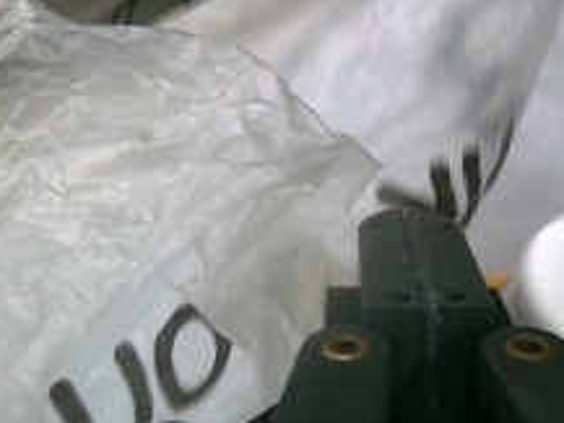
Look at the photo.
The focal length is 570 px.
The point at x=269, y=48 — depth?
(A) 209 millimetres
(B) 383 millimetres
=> (B) 383 millimetres
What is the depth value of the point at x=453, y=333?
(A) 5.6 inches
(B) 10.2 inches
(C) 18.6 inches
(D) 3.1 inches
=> (D) 3.1 inches
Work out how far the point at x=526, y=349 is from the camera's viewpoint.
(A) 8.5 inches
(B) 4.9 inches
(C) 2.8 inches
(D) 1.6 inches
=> (C) 2.8 inches
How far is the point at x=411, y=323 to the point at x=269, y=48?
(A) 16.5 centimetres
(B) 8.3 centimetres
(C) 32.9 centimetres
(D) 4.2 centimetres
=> (C) 32.9 centimetres
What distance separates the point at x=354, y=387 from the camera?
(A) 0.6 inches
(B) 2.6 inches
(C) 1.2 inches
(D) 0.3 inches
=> (B) 2.6 inches
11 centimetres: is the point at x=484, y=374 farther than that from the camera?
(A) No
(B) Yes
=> (A) No
